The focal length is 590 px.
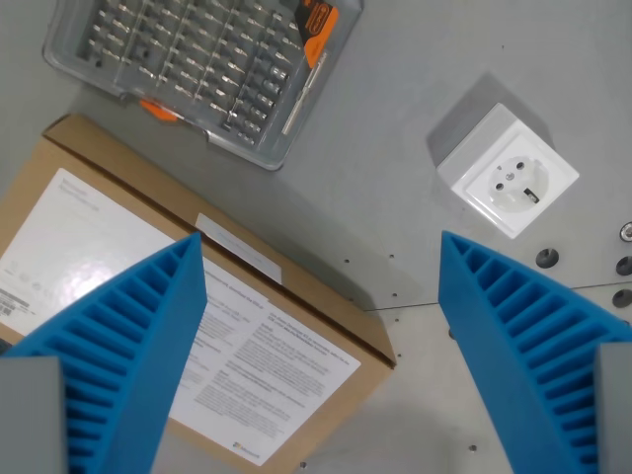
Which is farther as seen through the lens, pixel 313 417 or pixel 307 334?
pixel 313 417

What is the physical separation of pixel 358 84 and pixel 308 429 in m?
0.27

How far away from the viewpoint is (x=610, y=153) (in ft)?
1.45

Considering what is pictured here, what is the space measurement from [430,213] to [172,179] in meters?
0.20

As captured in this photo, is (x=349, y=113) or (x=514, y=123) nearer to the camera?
(x=514, y=123)

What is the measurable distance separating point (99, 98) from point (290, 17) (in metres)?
0.15

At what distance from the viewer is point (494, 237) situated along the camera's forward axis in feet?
1.55

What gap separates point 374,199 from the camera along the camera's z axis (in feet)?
1.50

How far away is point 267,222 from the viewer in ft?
1.52

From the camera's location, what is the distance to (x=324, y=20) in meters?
0.38

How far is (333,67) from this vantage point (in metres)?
0.41

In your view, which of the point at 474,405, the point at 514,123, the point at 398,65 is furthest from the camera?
the point at 474,405

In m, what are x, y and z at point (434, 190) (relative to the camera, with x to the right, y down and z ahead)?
(0.088, -0.041, 0.453)

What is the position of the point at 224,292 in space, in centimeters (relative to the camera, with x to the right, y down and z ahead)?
(-6.7, 3.5, 42.0)

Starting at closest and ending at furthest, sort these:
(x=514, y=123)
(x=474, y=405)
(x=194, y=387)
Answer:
1. (x=514, y=123)
2. (x=194, y=387)
3. (x=474, y=405)

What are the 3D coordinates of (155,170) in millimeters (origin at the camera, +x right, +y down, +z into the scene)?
(-119, -54, 436)

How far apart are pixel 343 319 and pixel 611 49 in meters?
0.27

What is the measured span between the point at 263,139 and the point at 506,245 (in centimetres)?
20.9

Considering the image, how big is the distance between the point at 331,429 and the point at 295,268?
133 millimetres

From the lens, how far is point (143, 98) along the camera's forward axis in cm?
40.6

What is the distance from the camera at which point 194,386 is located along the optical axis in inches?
17.94

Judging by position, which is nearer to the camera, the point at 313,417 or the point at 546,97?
the point at 546,97

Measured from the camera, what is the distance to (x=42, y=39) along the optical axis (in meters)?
0.40
